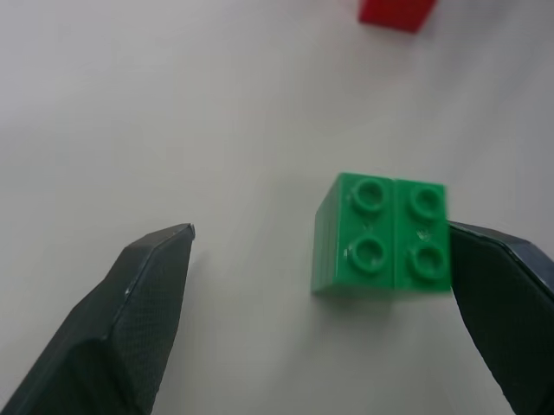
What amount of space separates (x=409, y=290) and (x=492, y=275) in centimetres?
2.0

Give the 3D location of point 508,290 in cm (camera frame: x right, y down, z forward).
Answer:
(4.7, 1.7, 6.9)

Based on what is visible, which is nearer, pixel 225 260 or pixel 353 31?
pixel 225 260

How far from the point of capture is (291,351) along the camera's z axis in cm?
10.5

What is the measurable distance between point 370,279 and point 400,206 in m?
0.022

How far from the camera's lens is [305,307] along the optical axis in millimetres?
111

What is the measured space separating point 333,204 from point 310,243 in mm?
23

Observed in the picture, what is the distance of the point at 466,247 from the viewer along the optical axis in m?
0.083

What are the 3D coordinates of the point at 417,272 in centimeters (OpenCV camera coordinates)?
(3.5, 1.6, 8.5)

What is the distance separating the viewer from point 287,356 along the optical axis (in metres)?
0.105

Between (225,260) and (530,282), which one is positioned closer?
(530,282)

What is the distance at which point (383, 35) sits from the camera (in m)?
0.157

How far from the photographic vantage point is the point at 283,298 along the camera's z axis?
0.364 feet

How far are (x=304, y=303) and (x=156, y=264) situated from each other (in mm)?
55

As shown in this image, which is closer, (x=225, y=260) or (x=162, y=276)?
(x=162, y=276)

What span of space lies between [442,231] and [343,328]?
4.3 centimetres

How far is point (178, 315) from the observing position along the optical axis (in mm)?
86

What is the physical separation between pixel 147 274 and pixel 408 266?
0.062 meters

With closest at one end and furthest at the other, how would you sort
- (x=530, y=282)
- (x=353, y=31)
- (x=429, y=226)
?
(x=530, y=282) → (x=429, y=226) → (x=353, y=31)

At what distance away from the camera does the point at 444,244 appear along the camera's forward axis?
0.292 ft

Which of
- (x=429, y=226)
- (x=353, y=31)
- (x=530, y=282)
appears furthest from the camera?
(x=353, y=31)

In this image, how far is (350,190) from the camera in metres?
0.095

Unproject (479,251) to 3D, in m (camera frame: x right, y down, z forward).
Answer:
(0.046, 0.010, 0.077)
